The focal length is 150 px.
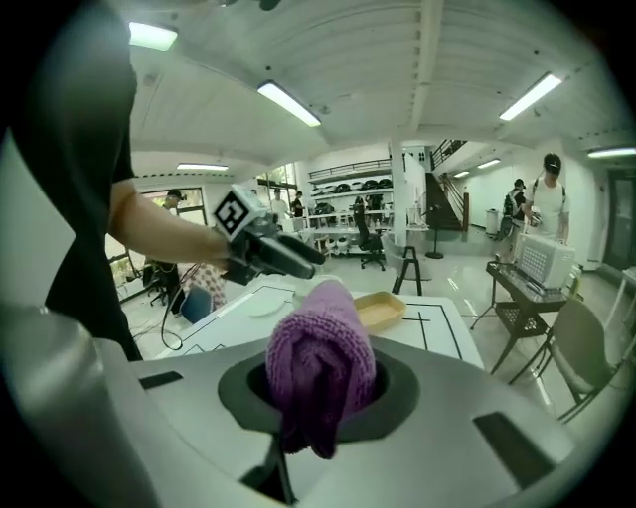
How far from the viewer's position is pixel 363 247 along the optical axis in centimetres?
296.5

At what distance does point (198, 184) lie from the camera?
12.796 feet

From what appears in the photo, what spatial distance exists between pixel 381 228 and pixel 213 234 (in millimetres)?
3305

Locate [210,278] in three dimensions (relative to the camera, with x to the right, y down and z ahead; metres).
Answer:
(-1.428, 0.285, 1.709)

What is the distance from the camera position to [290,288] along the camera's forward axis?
2.131ft

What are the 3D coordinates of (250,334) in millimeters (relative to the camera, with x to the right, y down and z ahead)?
(-203, 233, 395)

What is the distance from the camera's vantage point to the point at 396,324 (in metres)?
0.37

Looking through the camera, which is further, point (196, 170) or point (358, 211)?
point (196, 170)

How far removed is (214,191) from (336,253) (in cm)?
477.1

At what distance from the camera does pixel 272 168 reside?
421.9 centimetres

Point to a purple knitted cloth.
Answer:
(320, 368)

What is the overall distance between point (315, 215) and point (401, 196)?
201.2 centimetres

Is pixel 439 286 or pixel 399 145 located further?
pixel 399 145

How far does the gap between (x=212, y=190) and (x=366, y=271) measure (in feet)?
18.31

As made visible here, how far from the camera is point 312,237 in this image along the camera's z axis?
3646 millimetres

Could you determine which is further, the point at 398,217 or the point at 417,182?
the point at 417,182

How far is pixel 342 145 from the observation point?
3.22 meters

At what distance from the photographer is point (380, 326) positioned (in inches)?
13.67
